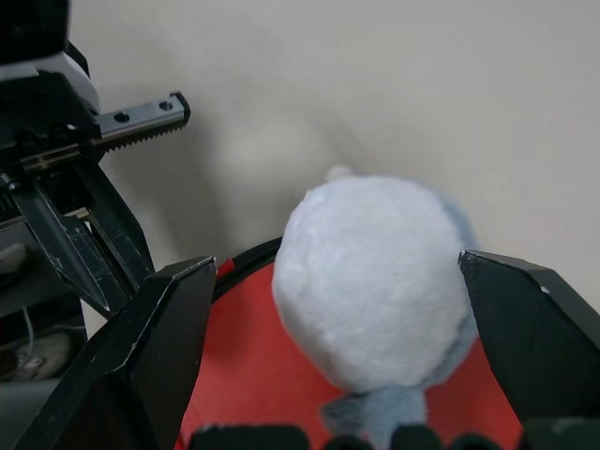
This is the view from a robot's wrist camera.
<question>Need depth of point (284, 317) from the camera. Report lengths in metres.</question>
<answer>~0.117 meters.</answer>
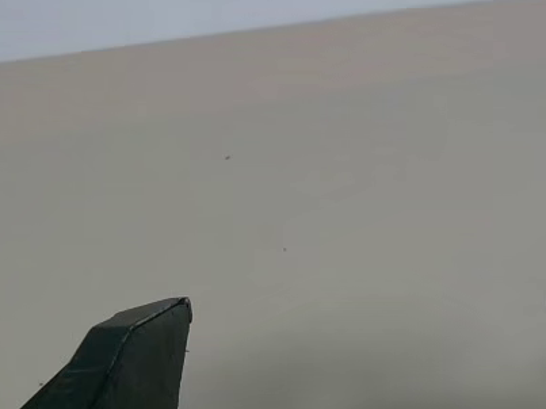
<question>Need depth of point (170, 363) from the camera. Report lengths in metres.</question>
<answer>~0.091 meters.</answer>
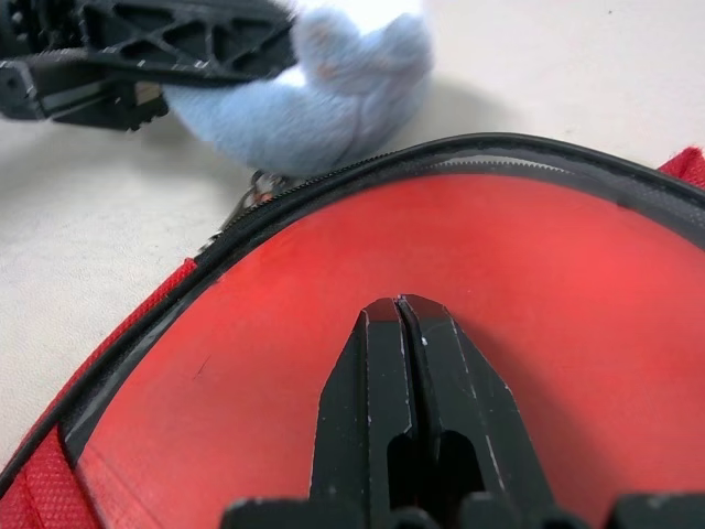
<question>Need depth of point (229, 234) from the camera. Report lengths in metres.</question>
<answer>~0.124 meters.</answer>
